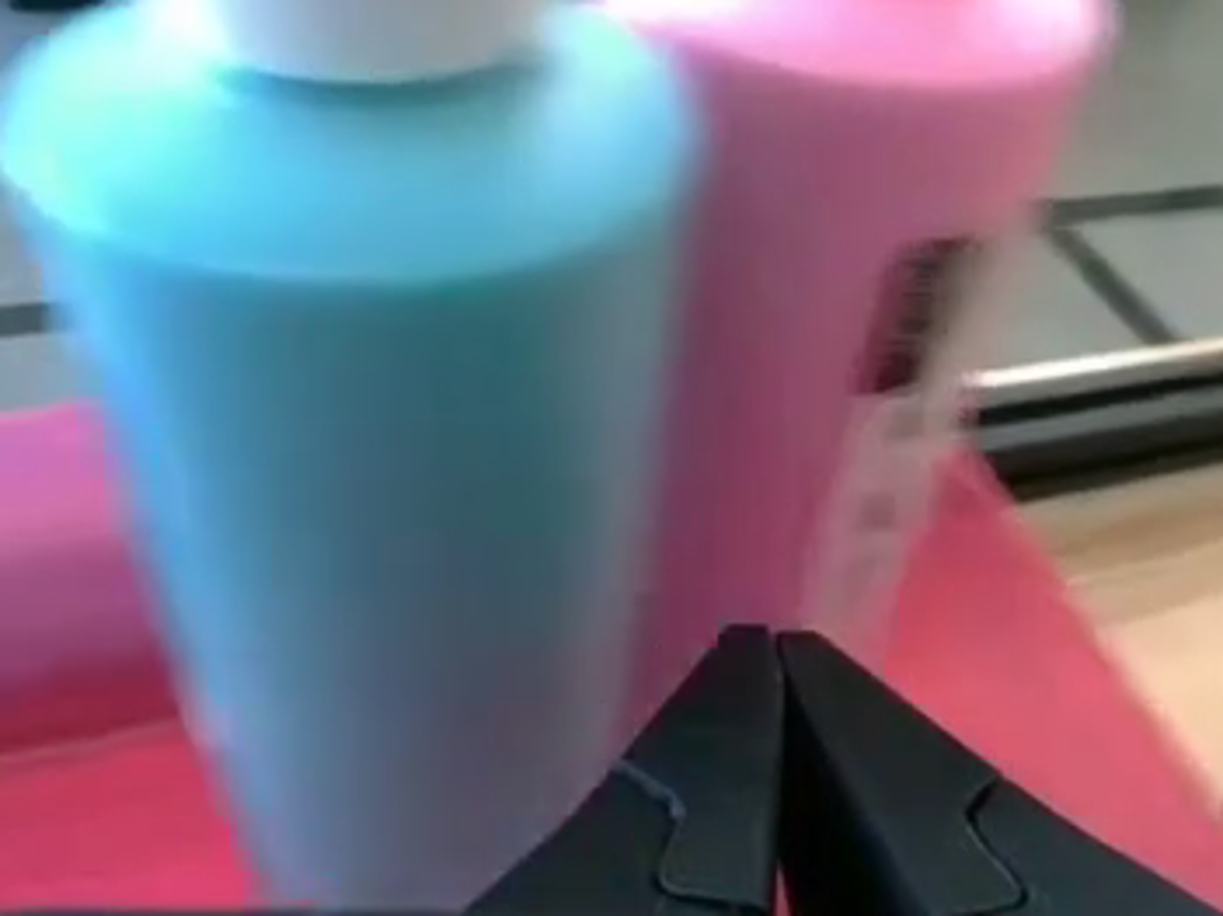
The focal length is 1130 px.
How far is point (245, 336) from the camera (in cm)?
7.4
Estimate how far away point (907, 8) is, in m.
0.096
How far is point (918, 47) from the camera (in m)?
0.095
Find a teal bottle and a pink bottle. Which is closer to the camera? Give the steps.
Teal bottle: pixel (339, 151), depth ≈ 7.2 cm
Pink bottle: pixel (883, 29), depth ≈ 9.5 cm
Depths: 7.2 < 9.5
Answer: teal bottle
